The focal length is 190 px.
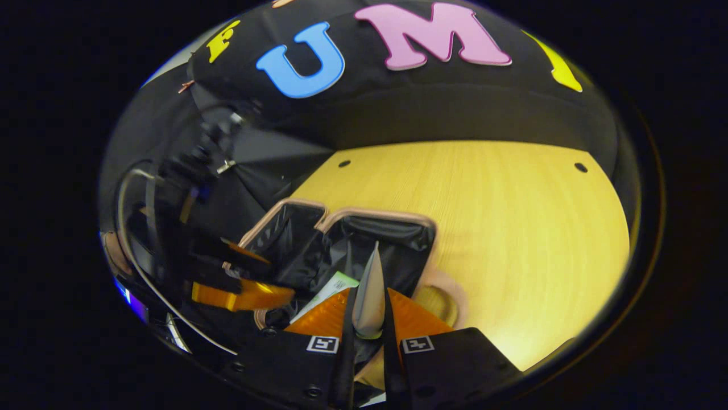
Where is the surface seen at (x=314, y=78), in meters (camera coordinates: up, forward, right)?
(0.465, 0.408, -0.159)

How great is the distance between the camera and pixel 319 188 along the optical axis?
64.8cm

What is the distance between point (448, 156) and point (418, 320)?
532 mm

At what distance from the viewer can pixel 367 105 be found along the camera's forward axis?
48.7 centimetres

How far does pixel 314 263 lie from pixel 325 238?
0.059 metres

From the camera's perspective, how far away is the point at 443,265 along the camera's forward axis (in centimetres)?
27.2

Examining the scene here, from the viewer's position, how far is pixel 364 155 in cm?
70.1

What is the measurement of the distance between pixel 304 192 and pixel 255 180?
27.7 centimetres

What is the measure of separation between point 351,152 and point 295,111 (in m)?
0.322

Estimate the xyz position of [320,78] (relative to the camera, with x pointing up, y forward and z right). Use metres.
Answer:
(0.459, 0.410, -0.138)

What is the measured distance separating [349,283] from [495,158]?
520 mm

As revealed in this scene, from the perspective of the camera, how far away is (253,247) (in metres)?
0.399

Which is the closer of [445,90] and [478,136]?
[445,90]

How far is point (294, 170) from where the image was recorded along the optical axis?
0.779 metres

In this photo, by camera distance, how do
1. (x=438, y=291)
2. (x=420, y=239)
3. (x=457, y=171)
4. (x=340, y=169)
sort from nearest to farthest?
(x=438, y=291) < (x=420, y=239) < (x=457, y=171) < (x=340, y=169)

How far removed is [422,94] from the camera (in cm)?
40.0

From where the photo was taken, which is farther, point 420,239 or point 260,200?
point 260,200

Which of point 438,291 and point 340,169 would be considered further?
point 340,169

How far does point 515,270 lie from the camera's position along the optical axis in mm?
200

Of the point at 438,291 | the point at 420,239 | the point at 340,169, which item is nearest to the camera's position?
the point at 438,291

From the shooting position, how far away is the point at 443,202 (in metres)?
0.377

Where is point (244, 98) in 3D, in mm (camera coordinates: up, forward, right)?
(512, 478, -491)

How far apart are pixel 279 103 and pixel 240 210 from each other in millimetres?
558
